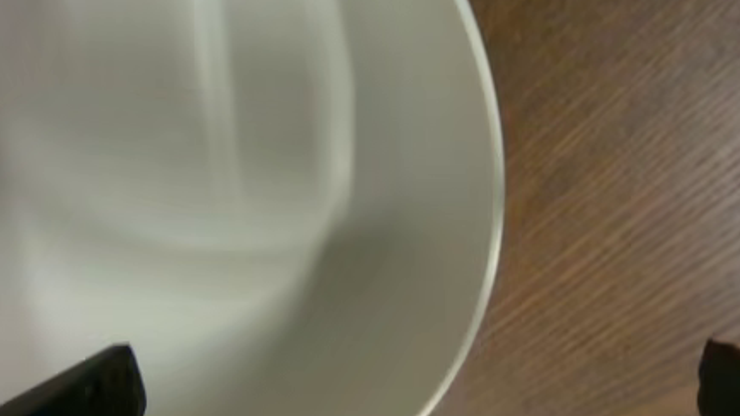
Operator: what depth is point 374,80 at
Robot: 15.5 cm
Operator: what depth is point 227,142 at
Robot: 17.4 cm
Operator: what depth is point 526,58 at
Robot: 14.5 cm
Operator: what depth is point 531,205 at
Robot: 16.0 cm
